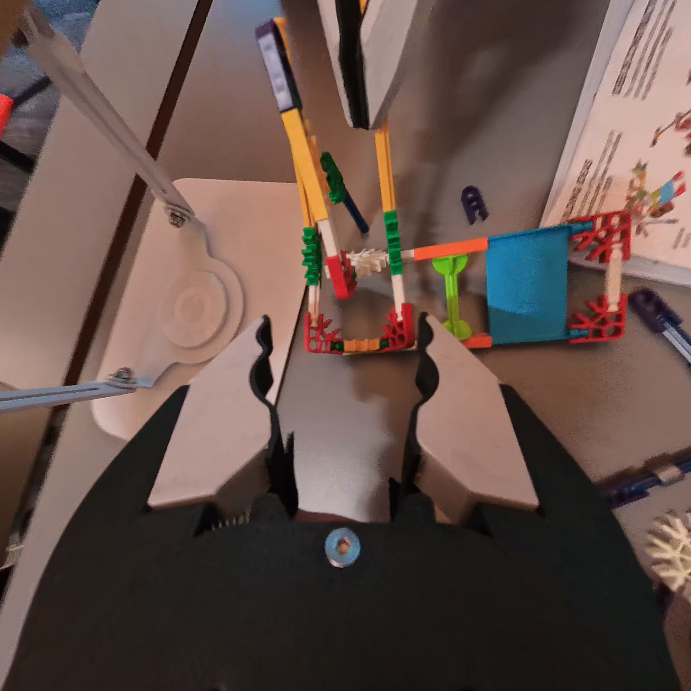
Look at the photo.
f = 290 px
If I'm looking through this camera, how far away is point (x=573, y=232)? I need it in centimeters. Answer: The camera is separated from point (x=573, y=232) by 14.3 centimetres.
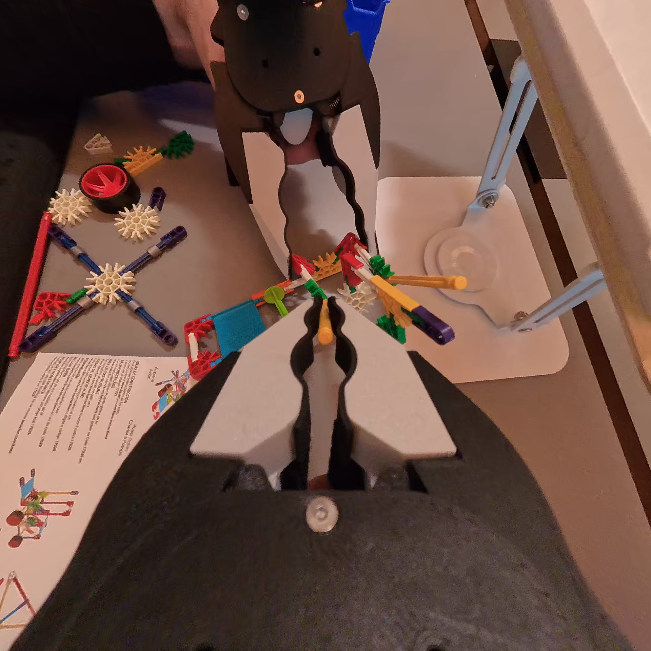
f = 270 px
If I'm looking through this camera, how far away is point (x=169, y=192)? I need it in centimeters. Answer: The camera is separated from point (x=169, y=192) by 27.6 centimetres.
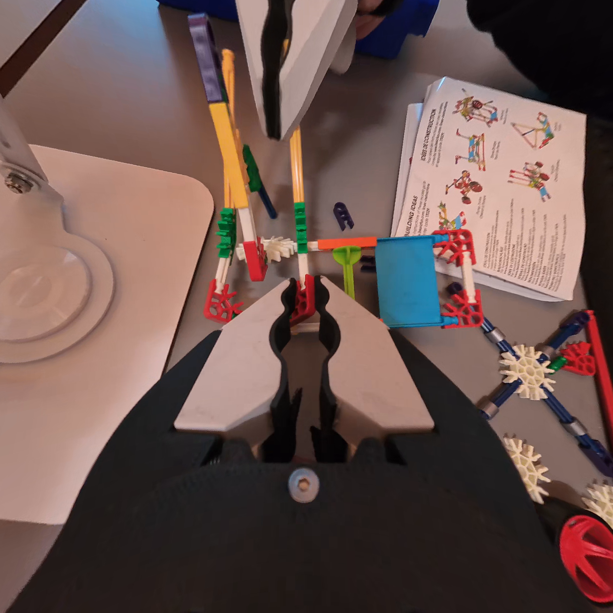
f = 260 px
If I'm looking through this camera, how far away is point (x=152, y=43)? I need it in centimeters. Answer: The camera is separated from point (x=152, y=43) by 25.0 centimetres.
